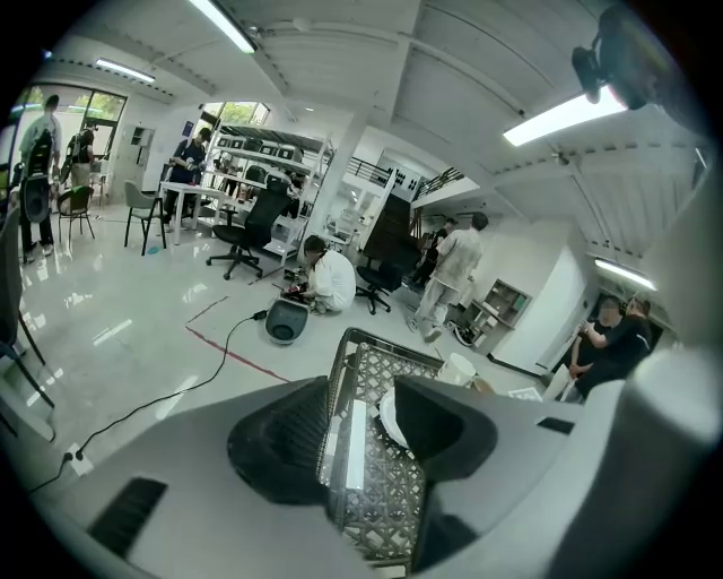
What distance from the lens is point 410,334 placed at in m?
2.227

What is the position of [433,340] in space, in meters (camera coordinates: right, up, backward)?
(1.035, -0.668, -2.224)

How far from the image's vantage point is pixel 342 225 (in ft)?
9.901

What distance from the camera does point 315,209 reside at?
2.526 m

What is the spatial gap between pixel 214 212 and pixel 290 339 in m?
3.457

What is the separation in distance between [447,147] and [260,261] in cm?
346.7

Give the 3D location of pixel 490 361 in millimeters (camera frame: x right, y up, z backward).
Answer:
(2373, -1229, -2505)

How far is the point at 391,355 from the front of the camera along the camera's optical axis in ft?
1.783

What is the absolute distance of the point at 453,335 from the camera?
9.351ft

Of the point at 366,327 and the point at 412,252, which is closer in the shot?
the point at 366,327

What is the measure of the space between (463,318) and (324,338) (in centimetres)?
305.5

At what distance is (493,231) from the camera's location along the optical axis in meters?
3.521

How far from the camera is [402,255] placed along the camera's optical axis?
7.581 ft

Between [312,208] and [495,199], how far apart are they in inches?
150.11

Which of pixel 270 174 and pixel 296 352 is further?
pixel 270 174

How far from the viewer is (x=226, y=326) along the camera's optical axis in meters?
1.068

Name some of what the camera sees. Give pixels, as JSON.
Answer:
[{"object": "cart", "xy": [373, 452]}]
